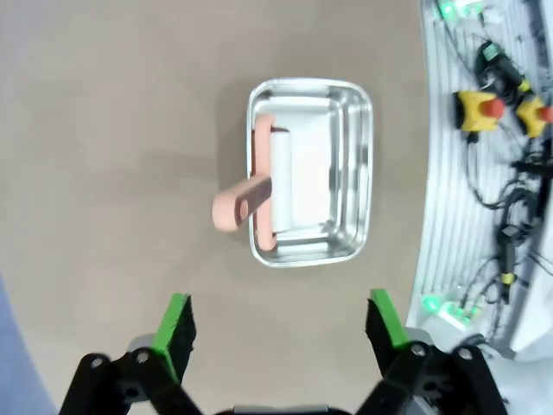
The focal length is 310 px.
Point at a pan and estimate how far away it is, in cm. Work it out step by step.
Location: (359, 172)
Edges: (309, 78), (309, 265)
Apparent size = 265 - 78 = 187 px
True size ≈ 18.7 cm
Distance = focal length × true size / apparent size = 310 × 18.7 / 187 = 31.0 cm
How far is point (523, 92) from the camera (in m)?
0.544
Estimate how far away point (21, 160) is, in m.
0.282
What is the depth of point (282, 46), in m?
0.320
